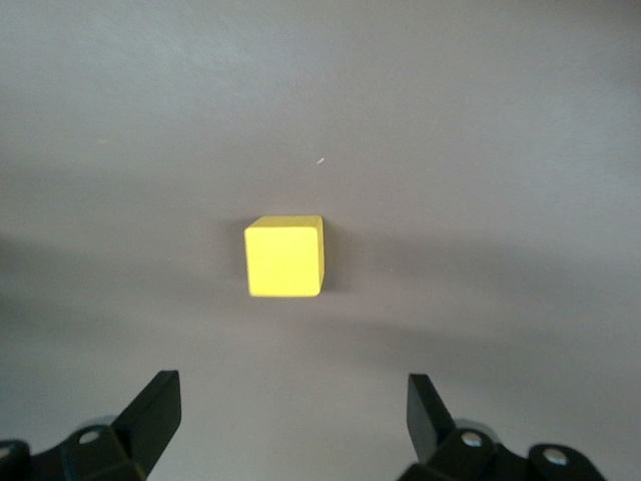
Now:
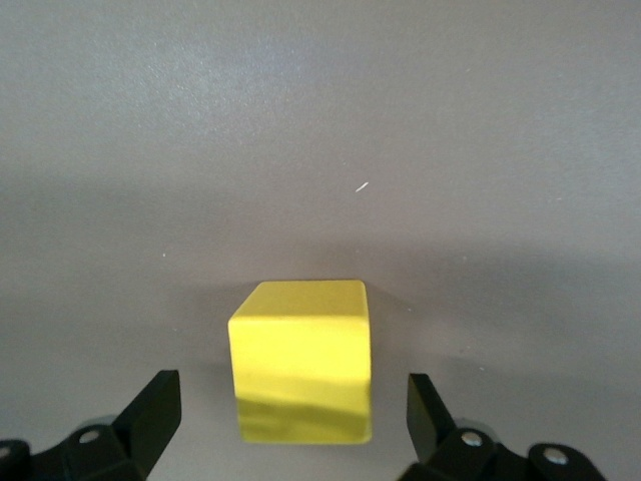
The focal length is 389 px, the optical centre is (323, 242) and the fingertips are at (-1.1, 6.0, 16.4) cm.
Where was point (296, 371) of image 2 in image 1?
[281, 260]
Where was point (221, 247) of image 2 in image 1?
[238, 194]
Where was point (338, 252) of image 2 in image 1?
[307, 198]
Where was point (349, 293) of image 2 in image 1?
[311, 219]
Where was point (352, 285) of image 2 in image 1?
[314, 216]
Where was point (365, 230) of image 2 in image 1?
[322, 186]
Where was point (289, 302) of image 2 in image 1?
[278, 221]
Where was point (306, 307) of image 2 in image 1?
[287, 224]
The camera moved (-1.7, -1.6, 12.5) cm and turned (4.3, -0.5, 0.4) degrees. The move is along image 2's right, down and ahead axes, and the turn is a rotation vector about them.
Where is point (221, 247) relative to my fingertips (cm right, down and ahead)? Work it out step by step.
Same point in image 1: (238, 194)
Lens distortion: small
With the camera's turn undone = (238, 194) rotated by (-4.3, 0.5, -0.4) degrees = (242, 224)
Parallax in y = 224 - 247 = -23 px
Pixels from centre = 224 - 242 = -18 px
Depth = (focal length · move down - pixels from centre · move ahead) / parallax = (389 · (-1.6) - (-18) · 12.5) / (-23) = (-622.4 - (-225)) / (-23) = -397.4 / (-23) = 17.3 cm
Right of the camera = (x - centre x) · depth / focal length = (221 - 323) · 17.3 / 389 = -4.5 cm
Down from the camera = (y - centre y) · depth / focal length = (247 - 242) · 17.3 / 389 = 0.2 cm
From the fingertips = (right, down, depth) - fingertips = (-4.5, 0.2, 17.3) - (-1.1, 6.0, 16.4) = (-3.4, -5.8, 0.9) cm
Between the fingers? no
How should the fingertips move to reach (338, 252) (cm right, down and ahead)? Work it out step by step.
Same point in image 1: (307, 198)
Lens distortion: small
With the camera's turn undone = (307, 198) rotated by (-4.3, 0.5, -0.4) degrees = (310, 227)
Parallax in x = 310 - 338 = -28 px
Pixels from centre = 310 - 323 = -13 px
Depth = (focal length · move right - pixels from centre · move ahead) / parallax = (389 · (-1.7) - (-13) · 12.5) / (-28) = (-661.3 - (-162.5)) / (-28) = -498.8 / (-28) = 17.8 cm
Right of the camera = (x - centre x) · depth / focal length = (338 - 323) · 17.8 / 389 = 0.7 cm
Down from the camera = (y - centre y) · depth / focal length = (252 - 242) · 17.8 / 389 = 0.5 cm
From the fingertips = (right, down, depth) - fingertips = (0.7, 0.5, 17.8) - (-1.1, 6.0, 16.4) = (1.8, -5.5, 1.4) cm
Between the fingers? no
